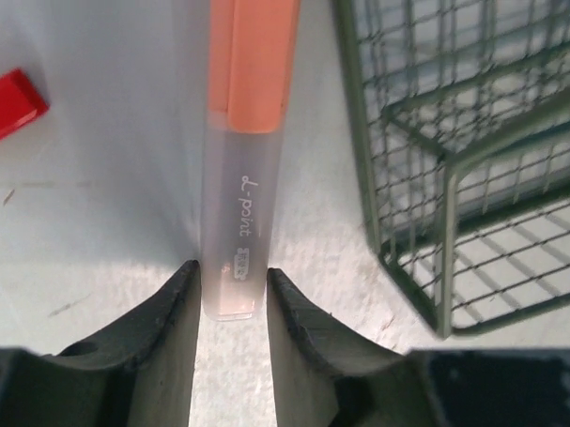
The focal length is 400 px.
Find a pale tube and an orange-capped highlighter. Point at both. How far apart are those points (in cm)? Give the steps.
Pale tube: pixel (242, 155), depth ≈ 11.5 cm
Orange-capped highlighter: pixel (254, 23), depth ≈ 9.5 cm
Difference in the image plane ≈ 2.8 cm
Depth difference = 11.5 - 9.5 = 2.0 cm
Distance = √(difference in the image plane² + depth difference²) = √(2.8² + 2.0²) = 3.4 cm
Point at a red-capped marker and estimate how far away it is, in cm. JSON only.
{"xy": [5, 105], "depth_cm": 10.3}
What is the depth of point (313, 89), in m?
0.126
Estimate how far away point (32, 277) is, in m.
0.142
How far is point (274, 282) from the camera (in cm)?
12.3
